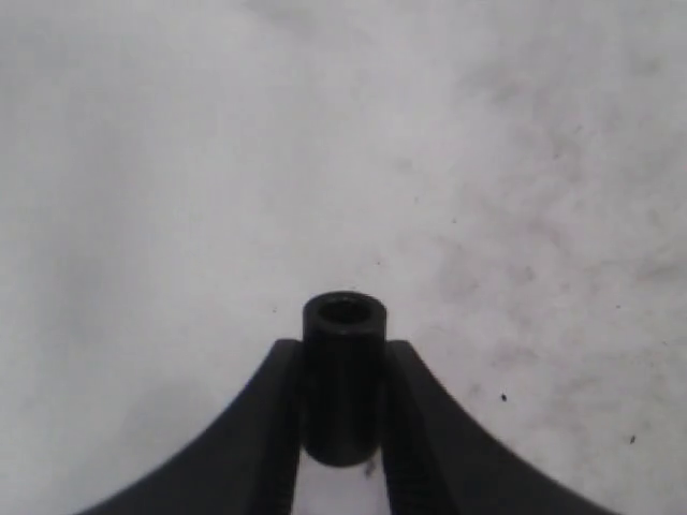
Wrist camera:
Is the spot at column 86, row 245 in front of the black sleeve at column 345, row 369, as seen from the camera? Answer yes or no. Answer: No
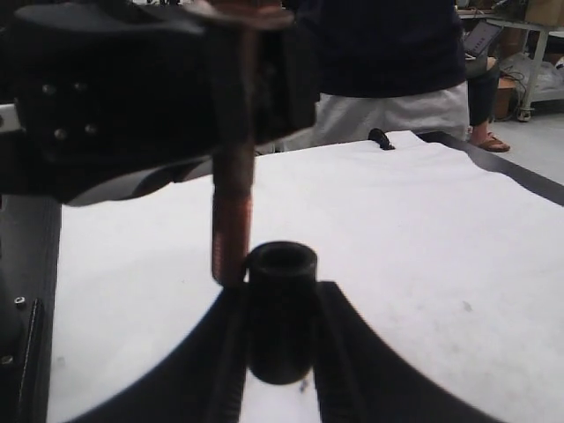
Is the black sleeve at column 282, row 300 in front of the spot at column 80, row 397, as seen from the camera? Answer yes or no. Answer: Yes
